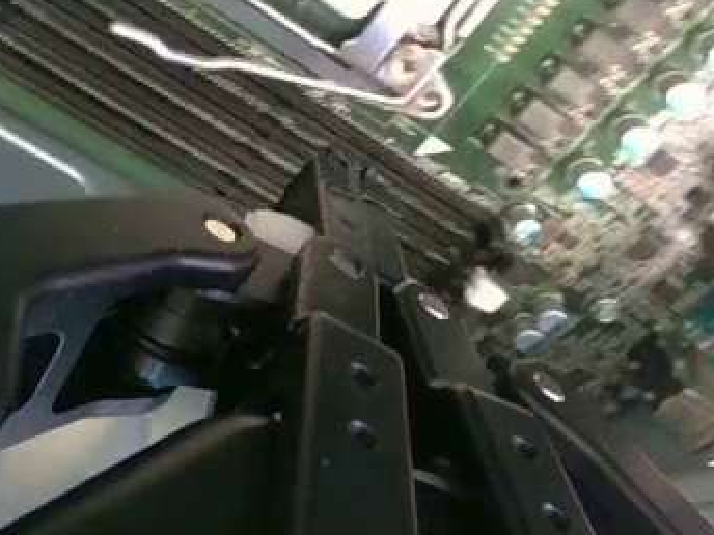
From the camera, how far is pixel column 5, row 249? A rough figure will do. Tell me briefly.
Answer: Somewhere near 3 inches.
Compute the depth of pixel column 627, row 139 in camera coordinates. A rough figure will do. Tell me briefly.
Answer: Roughly 8 inches from the viewpoint.
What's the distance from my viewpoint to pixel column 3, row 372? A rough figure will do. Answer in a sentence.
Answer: I'd estimate 3 inches.
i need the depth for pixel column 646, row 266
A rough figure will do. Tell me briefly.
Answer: Maybe 9 inches.
